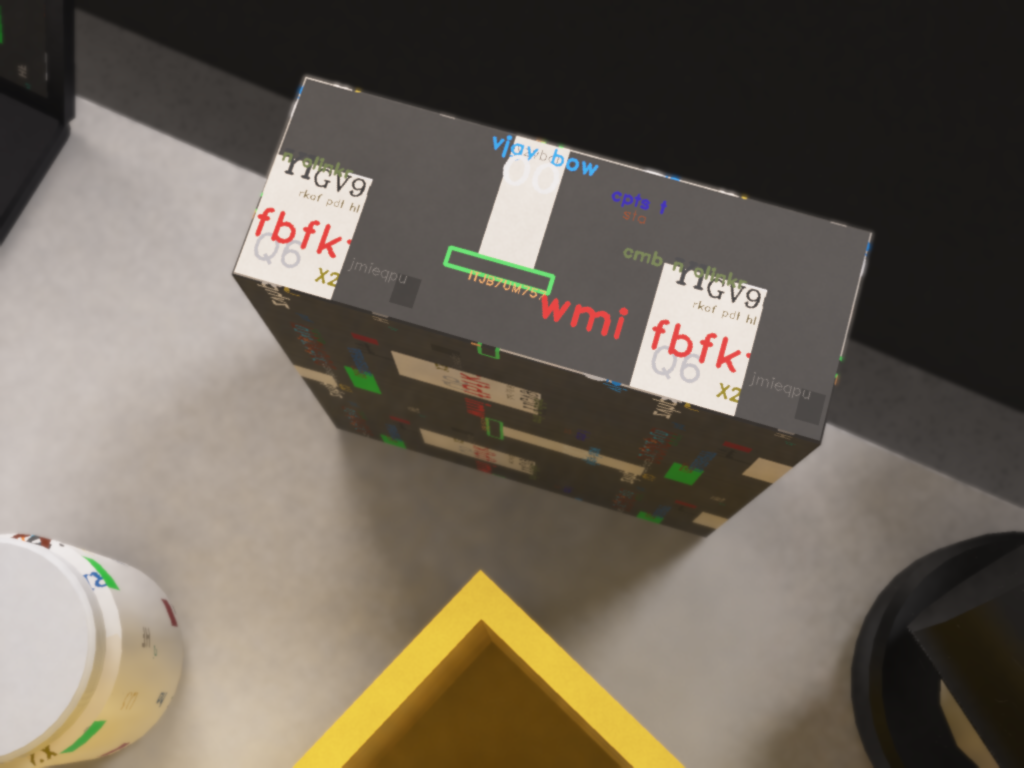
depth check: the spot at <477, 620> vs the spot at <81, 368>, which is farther The spot at <81, 368>
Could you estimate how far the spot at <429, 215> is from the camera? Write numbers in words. Thirty-five centimetres
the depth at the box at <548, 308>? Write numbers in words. Thirty-four centimetres
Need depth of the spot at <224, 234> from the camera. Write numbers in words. Fifty-seven centimetres
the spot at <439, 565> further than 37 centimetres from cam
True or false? True
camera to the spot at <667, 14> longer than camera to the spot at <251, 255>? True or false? True
